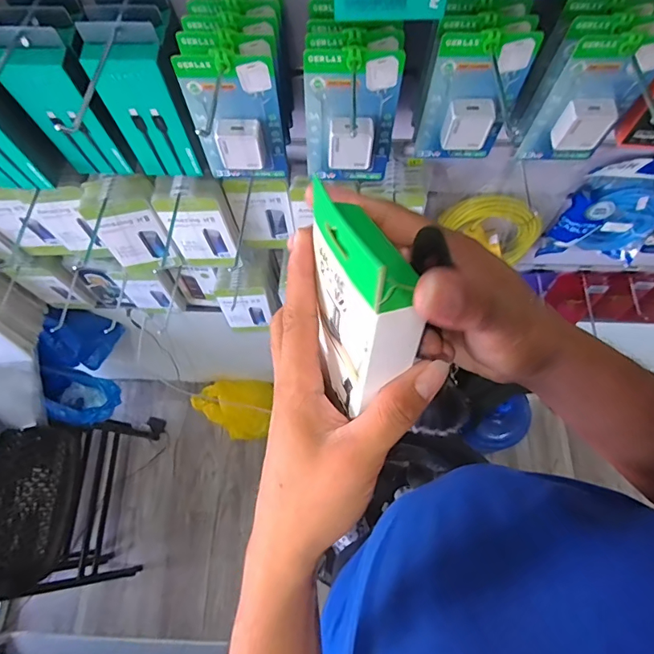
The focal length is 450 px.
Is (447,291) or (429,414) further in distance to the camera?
(429,414)

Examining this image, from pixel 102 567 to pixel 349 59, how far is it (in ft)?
5.757

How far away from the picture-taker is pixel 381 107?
40.5 cm

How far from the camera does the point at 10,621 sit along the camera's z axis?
1.552m

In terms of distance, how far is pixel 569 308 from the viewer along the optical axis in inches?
36.18

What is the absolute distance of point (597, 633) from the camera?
7.17 inches

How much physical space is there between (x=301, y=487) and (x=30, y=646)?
1.824 m

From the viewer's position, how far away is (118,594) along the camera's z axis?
5.268 feet

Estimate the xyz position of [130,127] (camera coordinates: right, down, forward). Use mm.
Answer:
(-207, -210, 469)

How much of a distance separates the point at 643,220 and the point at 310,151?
538mm

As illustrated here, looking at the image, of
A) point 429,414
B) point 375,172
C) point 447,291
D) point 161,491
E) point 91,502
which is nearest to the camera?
point 447,291

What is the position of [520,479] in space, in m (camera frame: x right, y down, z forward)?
(0.152, 0.120, 0.351)

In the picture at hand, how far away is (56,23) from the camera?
1.325 ft

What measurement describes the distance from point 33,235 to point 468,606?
759 millimetres

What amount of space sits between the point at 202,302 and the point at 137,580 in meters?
1.275

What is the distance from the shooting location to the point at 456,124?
42.5 cm

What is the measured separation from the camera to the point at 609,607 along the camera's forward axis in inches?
7.48

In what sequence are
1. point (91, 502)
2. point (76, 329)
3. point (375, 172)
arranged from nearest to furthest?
point (375, 172)
point (76, 329)
point (91, 502)

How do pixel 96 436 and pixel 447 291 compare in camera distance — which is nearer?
pixel 447 291

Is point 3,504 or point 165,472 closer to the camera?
point 3,504

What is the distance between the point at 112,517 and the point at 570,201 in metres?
1.749

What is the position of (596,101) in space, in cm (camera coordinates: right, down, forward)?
(25.1, -21.0, 41.4)

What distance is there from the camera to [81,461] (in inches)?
56.84
